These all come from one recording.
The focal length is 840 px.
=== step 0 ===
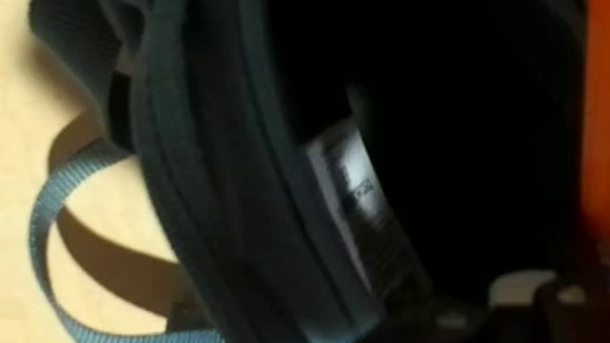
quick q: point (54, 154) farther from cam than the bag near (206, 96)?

yes

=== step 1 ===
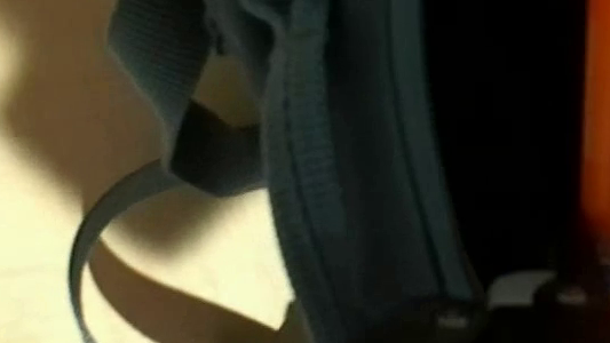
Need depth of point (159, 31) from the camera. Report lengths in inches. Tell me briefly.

I'd estimate 8.9 in.

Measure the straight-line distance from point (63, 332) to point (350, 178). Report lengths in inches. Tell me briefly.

I'd say 8.5 in.

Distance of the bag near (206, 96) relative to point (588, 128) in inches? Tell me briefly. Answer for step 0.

3.1 in

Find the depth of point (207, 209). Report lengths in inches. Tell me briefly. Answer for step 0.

Roughly 7.1 in from the viewpoint.

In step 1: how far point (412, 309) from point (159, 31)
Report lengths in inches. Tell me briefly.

Straight line: 5.0 in.

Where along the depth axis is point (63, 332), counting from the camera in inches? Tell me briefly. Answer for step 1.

I'd say 13.4 in.

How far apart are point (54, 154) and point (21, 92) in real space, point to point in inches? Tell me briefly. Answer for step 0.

Approximately 1.0 in.

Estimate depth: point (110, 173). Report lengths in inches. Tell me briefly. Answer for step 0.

It's about 13.8 in away.

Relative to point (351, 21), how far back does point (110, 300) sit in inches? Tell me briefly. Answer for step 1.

Point (110, 300) is farther by 6.9 in.

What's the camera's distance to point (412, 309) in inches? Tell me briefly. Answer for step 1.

4.8 in.

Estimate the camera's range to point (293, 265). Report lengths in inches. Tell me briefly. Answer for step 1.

I'd estimate 6.3 in.

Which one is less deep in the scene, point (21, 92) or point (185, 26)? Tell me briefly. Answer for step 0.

Point (185, 26) is nearer the lens.

